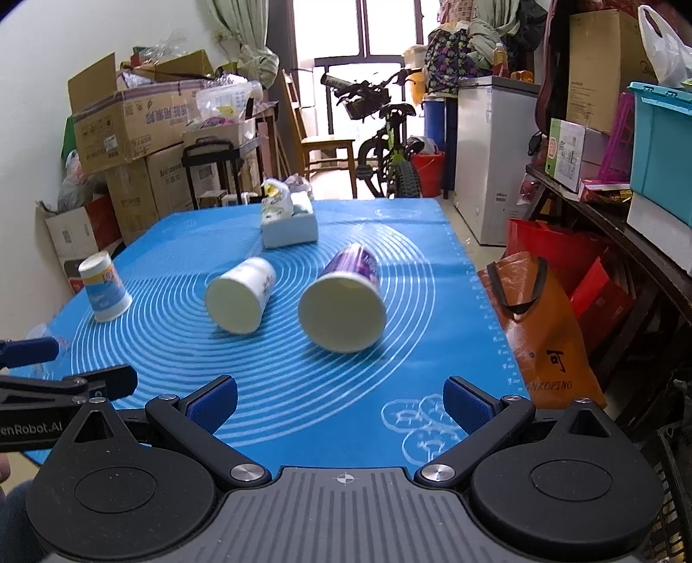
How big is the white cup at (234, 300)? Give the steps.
True span ≈ 8.8 cm
Opposite edges: (224, 330), (251, 257)
Span in pixels = √((251 − 224)² + (330 − 257)²) = 78 px
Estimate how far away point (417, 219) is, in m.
0.578
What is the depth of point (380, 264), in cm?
44.8
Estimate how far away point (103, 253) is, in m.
0.364
